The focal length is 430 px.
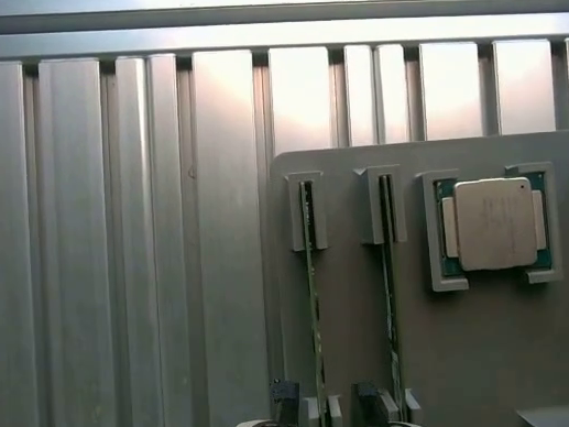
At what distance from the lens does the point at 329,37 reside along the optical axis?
0.23 meters

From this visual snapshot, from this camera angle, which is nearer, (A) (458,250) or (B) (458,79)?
(A) (458,250)

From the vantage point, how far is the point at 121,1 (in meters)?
0.23

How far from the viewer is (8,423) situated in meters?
0.22

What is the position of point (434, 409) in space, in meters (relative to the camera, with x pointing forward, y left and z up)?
(0.209, -0.075, -0.099)

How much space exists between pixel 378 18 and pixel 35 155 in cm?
19.4

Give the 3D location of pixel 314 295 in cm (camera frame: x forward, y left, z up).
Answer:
(19.9, -1.4, -3.8)

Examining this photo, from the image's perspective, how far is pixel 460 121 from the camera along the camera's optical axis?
227mm

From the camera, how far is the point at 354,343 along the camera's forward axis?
21.2 centimetres

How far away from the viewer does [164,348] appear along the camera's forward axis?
223mm

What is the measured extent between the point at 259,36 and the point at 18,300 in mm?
185

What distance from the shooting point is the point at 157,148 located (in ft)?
0.76

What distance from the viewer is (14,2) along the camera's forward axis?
0.770ft

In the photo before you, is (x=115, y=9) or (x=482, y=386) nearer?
(x=482, y=386)

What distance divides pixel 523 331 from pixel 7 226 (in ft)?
0.89

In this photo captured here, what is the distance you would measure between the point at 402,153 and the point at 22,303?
0.21 meters

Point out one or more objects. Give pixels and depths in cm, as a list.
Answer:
- grey holder tray [482,351]: 21.0 cm
- ram [314,295]: 19.9 cm
